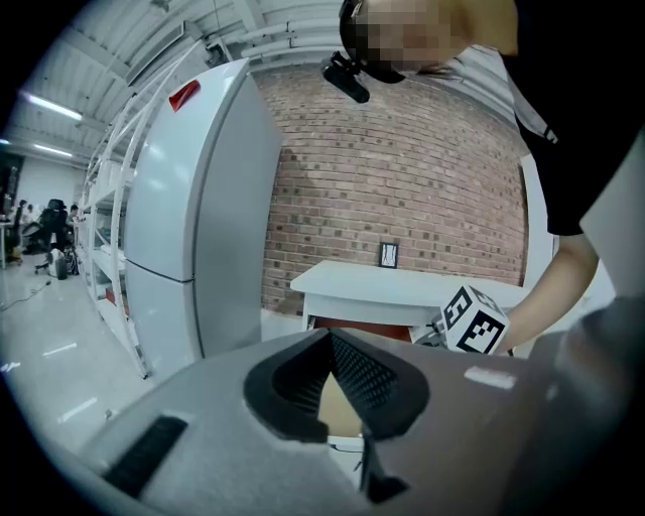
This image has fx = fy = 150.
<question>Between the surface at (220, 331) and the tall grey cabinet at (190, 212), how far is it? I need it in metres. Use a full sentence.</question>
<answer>Taking depth into account, the tall grey cabinet at (190, 212) and the surface at (220, 331) are 0.471 m apart.</answer>
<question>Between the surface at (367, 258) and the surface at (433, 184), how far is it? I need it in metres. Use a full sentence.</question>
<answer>Taking depth into account, the surface at (433, 184) and the surface at (367, 258) are 0.666 m apart.</answer>
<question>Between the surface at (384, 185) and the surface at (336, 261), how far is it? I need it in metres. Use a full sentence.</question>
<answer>Taking depth into account, the surface at (336, 261) and the surface at (384, 185) are 0.551 m apart.</answer>
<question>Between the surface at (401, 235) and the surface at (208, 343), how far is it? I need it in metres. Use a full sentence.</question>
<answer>Taking depth into account, the surface at (208, 343) and the surface at (401, 235) are 1.088 m apart.</answer>
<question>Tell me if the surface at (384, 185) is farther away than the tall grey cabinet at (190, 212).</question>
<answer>yes</answer>
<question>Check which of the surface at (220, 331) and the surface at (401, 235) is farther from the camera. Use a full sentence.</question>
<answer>Of the surface at (220, 331) and the surface at (401, 235), the camera is farther from the surface at (401, 235).</answer>
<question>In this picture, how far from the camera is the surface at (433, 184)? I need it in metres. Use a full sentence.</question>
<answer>The camera sees the surface at (433, 184) at a depth of 0.815 m.</answer>
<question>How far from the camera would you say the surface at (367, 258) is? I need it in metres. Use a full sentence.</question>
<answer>From the lens, the surface at (367, 258) is about 0.881 m away.</answer>
